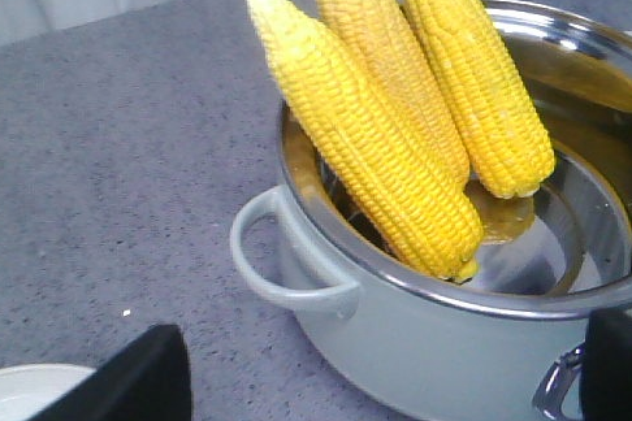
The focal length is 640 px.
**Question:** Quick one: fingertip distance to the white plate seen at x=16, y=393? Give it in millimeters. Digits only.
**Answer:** 312

